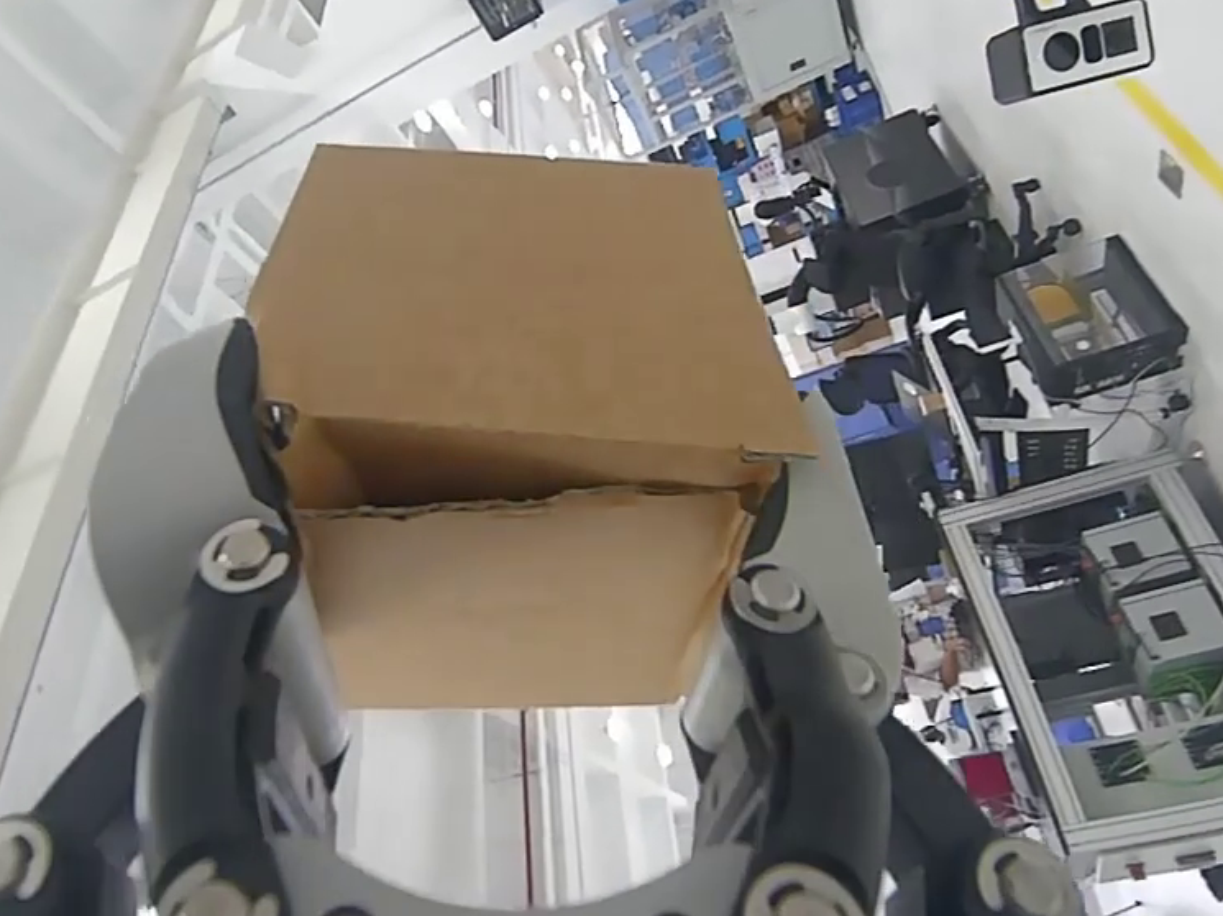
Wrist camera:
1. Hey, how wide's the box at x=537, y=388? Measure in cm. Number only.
7.0
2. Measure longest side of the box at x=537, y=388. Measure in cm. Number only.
10.6
